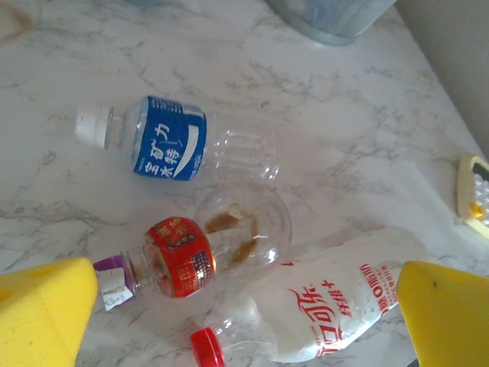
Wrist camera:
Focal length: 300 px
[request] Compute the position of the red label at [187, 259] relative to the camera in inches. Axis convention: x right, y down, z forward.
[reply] (-1.4, 2.0, 7.6)
